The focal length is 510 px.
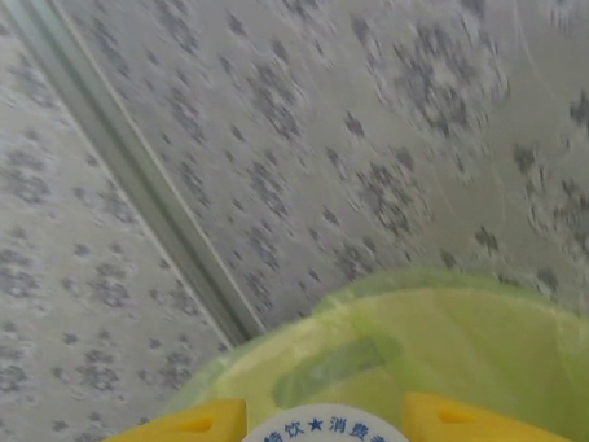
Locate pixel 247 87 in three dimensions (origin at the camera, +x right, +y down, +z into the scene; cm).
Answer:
(-2.8, -8.0, 30.7)

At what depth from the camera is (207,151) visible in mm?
402

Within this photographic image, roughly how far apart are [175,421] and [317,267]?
0.314m

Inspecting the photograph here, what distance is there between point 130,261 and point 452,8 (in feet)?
1.403

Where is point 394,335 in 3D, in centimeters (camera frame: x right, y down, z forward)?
(6.1, 6.9, 30.4)

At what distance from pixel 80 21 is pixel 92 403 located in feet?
1.187

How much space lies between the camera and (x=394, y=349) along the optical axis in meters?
0.309

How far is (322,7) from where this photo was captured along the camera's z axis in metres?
0.226

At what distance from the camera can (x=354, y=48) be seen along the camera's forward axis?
0.747ft

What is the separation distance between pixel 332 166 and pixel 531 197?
0.393 feet

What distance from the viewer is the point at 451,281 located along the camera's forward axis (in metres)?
0.272

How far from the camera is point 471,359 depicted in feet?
0.946

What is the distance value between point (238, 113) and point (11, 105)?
24.1 centimetres

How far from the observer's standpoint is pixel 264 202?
388mm

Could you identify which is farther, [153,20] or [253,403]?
[153,20]

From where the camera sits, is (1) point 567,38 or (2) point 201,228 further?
(2) point 201,228

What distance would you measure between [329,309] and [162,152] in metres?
0.245

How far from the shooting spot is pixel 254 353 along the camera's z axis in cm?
30.5

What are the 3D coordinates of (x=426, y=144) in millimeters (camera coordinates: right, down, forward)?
(61, -35, 232)

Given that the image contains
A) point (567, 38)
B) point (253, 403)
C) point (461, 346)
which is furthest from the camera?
point (253, 403)

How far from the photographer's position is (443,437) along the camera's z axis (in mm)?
71

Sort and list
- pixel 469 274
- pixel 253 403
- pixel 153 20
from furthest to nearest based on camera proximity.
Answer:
pixel 153 20
pixel 253 403
pixel 469 274

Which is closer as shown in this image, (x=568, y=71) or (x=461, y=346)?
(x=568, y=71)
